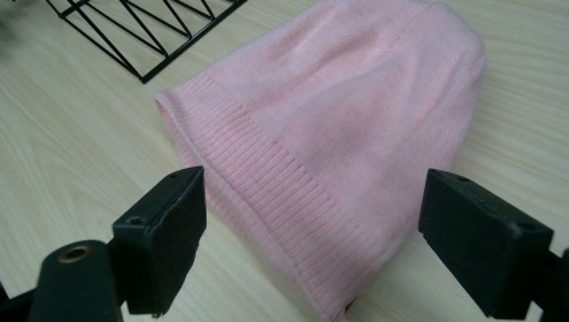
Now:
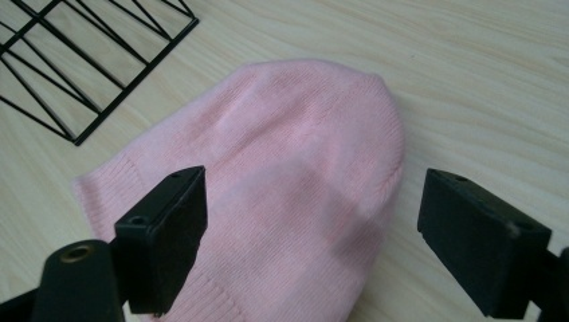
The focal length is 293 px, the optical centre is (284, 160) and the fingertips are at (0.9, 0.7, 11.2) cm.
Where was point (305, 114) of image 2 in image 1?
[379, 39]
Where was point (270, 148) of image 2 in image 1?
[346, 67]
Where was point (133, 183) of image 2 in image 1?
[217, 92]
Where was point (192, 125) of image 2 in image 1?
[274, 47]
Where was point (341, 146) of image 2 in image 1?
[413, 64]
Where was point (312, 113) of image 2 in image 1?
[385, 37]
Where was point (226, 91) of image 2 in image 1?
[306, 20]
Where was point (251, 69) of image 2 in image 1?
[330, 1]
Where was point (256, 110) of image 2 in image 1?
[335, 34]
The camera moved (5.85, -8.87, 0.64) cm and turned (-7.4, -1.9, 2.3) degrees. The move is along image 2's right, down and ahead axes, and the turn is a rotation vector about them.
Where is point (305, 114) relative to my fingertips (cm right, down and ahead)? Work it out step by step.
Same point in image 1: (379, 39)
Lens distortion: small
Without the rotation = (379, 39) rotated by (7.4, 1.9, -2.3) degrees = (391, -14)
Shift in y = -14 - 114 = -128 px
Pixels from centre = -14 - 160 = -174 px
Depth = (focal length · move down - pixels from centre · move ahead) / shift = (293 · (-8.87) - (-174) · 0.64) / (-128) = (-2598.91 - (-111.36)) / (-128) = -2487.55 / (-128) = 19.4 cm
Right of the camera = (x - centre x) · depth / focal length = (305 - 284) · 19.4 / 293 = 1.4 cm
Down from the camera = (y - centre y) · depth / focal length = (114 - 160) · 19.4 / 293 = -3.0 cm
Offset = (right, down, depth) - fingertips = (1.4, -3.0, 19.4) - (0.9, 0.7, 11.2) = (0.5, -3.7, 8.2) cm
Is that point where the fingertips would close? no
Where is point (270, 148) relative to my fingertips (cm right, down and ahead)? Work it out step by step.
Same point in image 1: (346, 67)
Lens distortion: small
Without the rotation = (346, 67) rotated by (7.4, 1.9, -2.3) degrees = (355, 20)
Shift in y = 20 - 148 = -128 px
Pixels from centre = 20 - 160 = -140 px
Depth = (focal length · move down - pixels from centre · move ahead) / shift = (293 · (-8.87) - (-140) · 0.64) / (-128) = (-2598.91 - (-89.6)) / (-128) = -2509.31 / (-128) = 19.6 cm
Right of the camera = (x - centre x) · depth / focal length = (270 - 284) · 19.6 / 293 = -0.9 cm
Down from the camera = (y - centre y) · depth / focal length = (148 - 160) · 19.6 / 293 = -0.8 cm
Offset = (right, down, depth) - fingertips = (-0.9, -0.8, 19.6) - (0.9, 0.7, 11.2) = (-1.8, -1.5, 8.4) cm
Is that point where the fingertips would close? no
